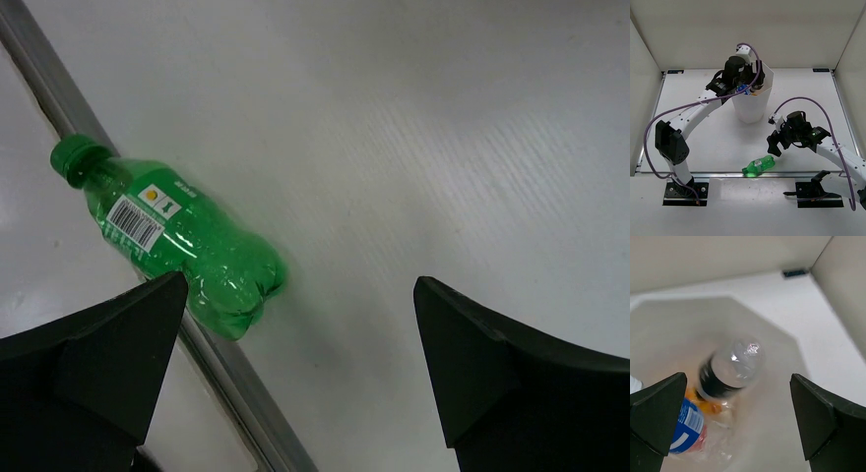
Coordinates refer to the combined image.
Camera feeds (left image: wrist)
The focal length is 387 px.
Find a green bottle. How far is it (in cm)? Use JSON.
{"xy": [182, 241], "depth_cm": 20.8}
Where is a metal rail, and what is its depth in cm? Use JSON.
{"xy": [212, 364], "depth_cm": 27.5}
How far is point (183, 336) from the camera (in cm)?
27.5
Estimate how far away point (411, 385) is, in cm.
24.9
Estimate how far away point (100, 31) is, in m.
0.27
